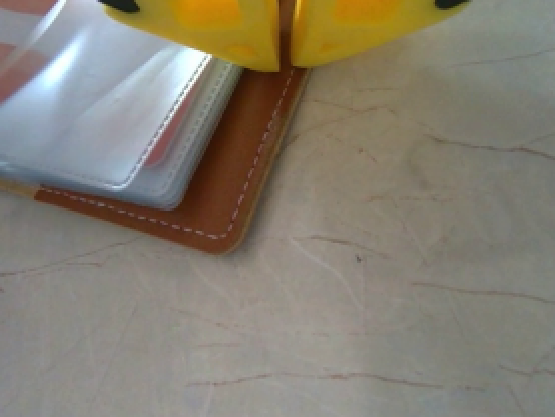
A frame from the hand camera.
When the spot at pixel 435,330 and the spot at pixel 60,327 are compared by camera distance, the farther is the spot at pixel 60,327.
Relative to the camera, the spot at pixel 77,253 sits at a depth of 9.8 centimeters.
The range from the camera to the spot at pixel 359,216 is 7.3 centimeters.
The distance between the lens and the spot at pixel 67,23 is 11.1 centimeters.
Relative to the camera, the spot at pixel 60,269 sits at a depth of 9.9 centimeters.
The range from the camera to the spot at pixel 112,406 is 7.9 centimeters.
